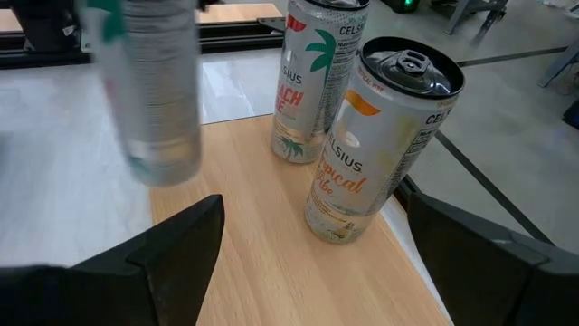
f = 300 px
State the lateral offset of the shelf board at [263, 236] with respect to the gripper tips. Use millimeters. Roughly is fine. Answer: 32 mm to the left.
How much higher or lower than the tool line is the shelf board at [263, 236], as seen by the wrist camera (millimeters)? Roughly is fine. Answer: 90 mm down.
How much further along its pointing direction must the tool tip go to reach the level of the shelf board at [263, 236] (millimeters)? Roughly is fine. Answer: 115 mm.
